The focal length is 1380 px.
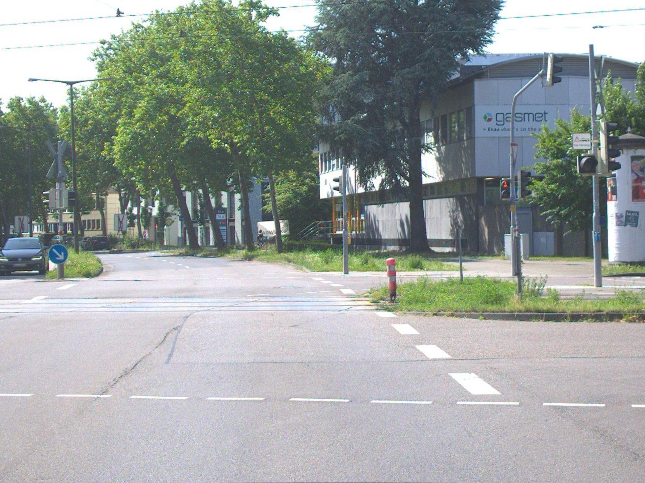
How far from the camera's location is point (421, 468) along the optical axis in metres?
8.51

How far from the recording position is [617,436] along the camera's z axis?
9.65 metres

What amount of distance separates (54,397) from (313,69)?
51.2 meters

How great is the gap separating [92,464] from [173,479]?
0.79 metres

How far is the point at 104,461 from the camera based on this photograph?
28.8 ft

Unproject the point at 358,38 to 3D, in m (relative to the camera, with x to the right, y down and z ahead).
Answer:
(1.70, -9.58, 65.65)

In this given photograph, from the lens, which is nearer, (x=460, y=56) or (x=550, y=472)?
(x=550, y=472)

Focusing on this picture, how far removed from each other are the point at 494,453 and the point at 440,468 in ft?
2.17

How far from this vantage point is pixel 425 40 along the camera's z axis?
65099 mm

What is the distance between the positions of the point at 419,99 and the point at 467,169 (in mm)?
6223

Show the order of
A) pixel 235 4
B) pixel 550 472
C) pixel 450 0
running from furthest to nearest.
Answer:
pixel 450 0 > pixel 235 4 > pixel 550 472

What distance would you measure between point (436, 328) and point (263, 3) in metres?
45.1

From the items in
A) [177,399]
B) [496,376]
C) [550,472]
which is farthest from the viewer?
[496,376]

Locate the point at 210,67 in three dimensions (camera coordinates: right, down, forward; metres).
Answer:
(-5.12, -7.91, 63.01)

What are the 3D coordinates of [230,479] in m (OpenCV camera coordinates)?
(-0.54, 1.39, 8.11)

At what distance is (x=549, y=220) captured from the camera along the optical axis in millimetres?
63224

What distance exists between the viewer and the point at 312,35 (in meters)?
68.1

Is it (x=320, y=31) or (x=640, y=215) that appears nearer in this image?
(x=640, y=215)

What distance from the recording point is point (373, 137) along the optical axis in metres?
64.3

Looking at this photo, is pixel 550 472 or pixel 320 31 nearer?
pixel 550 472

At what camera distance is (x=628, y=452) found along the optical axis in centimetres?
904

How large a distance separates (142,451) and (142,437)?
616 millimetres

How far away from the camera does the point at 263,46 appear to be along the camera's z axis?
62.2 m
